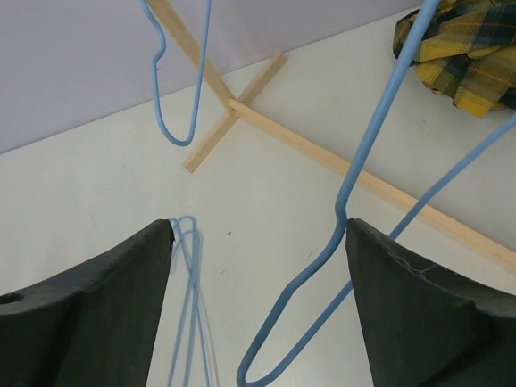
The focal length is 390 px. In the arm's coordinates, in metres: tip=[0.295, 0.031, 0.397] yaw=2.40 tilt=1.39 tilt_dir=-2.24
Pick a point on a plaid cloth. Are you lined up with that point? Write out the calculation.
Plaid cloth: at (509, 31)
Spot straight below the gripper: (378, 334)
Offset right in the image ≈ 0.200 m
Offset up in the image ≈ 0.293 m
Image right, in the arm's axes = (cos(yaw), sin(yaw)) = (cos(2.40), sin(2.40)) = (-0.737, 0.675)
Image up, in the arm's axes = (-sin(yaw), cos(yaw)) = (-0.675, -0.737)
Move = offset right × image right + offset up × image up = 0.200 × (-0.737, 0.675) + 0.293 × (-0.675, -0.737) = (-0.345, -0.081) m
Goal = tip + move = (0.295, 0.031) + (-0.345, -0.081) = (-0.050, -0.050) m
Length of the move = √((-0.345)² + (-0.081)²) = 0.354 m
Lined up (within 0.02 m)? 0.354 ≥ 0.02, so no
